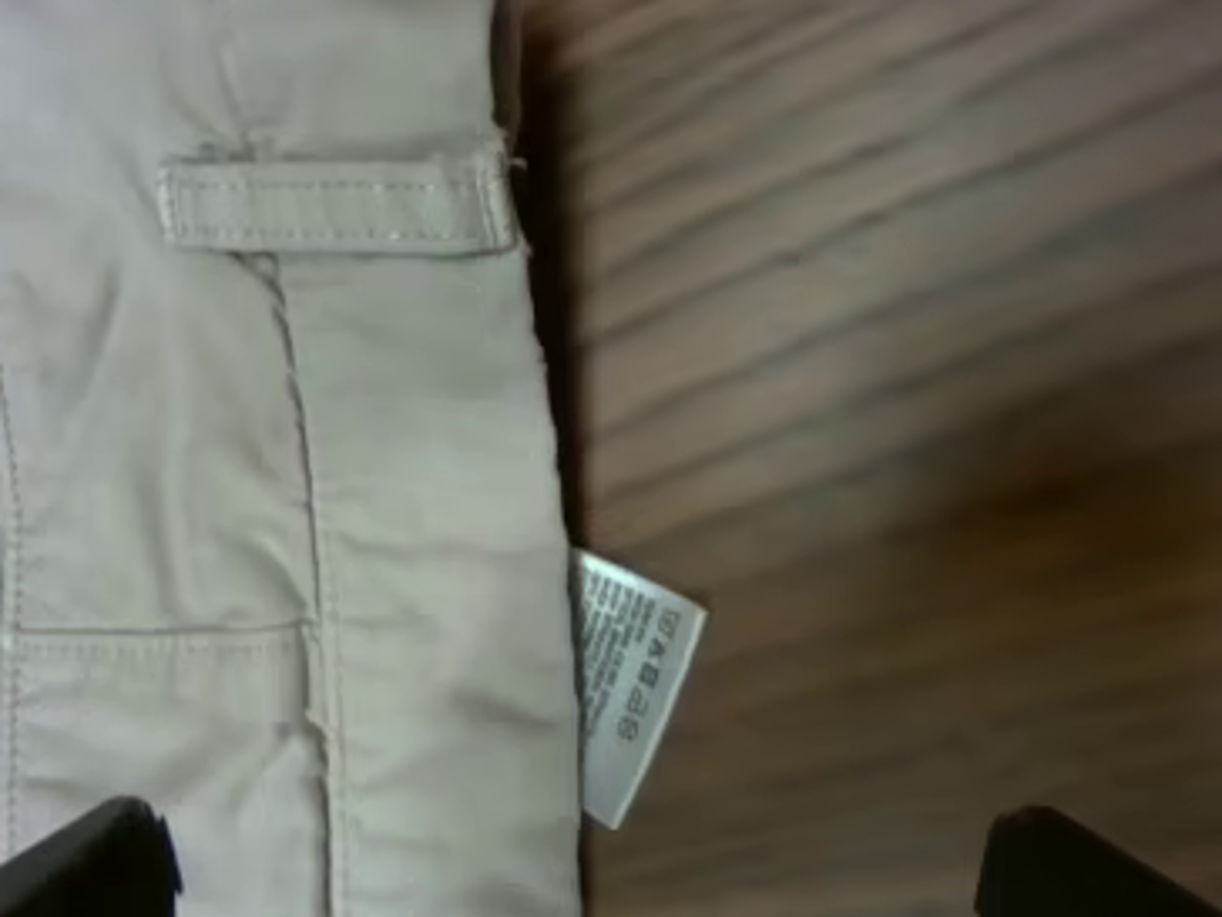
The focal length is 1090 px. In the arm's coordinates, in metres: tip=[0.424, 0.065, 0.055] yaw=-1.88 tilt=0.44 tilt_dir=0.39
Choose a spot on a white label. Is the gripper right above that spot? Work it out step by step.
White label: pixel (639, 623)
Where the gripper would land: (707, 666)
Error right in the picture ≈ -0.010 m
Error up in the picture ≈ 0.006 m
Picture right, in the arm's axes = (cos(yaw), sin(yaw)) = (cos(-1.88), sin(-1.88)) = (-0.304, -0.953)
Picture up, in the arm's axes = (-sin(yaw), cos(yaw)) = (0.953, -0.304)
Move = error right × picture right + error up × picture up = -0.010 × (-0.304, -0.953) + 0.006 × (0.953, -0.304) = (0.009, 0.008) m
New position = tip + move = (0.424, 0.065) + (0.009, 0.008) = (0.433, 0.073) m
Length of the move = √(0.009² + 0.008²) = 0.012 m
Lined up (within 0.02 m)? 0.012 < 0.02, so yes
